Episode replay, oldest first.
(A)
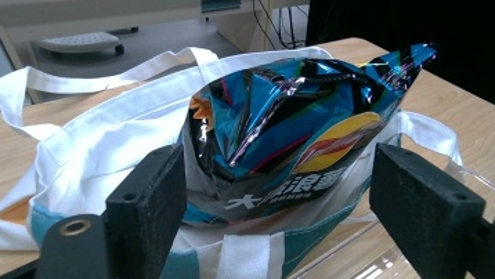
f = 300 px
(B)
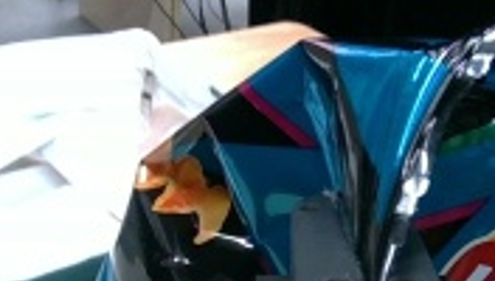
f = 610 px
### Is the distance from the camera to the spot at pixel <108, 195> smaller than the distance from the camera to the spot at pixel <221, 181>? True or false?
False.

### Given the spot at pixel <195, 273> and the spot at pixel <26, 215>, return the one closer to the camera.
spot at pixel <195, 273>

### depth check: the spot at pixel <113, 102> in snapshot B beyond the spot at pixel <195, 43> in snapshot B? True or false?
False.

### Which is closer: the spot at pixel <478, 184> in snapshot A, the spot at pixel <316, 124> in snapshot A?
spot at pixel <316, 124> in snapshot A

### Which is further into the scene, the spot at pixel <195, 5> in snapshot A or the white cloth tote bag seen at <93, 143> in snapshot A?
spot at pixel <195, 5> in snapshot A

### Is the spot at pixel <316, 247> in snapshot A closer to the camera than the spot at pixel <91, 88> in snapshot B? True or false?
True.

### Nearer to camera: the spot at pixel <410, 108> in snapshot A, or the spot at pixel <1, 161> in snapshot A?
spot at pixel <1, 161> in snapshot A

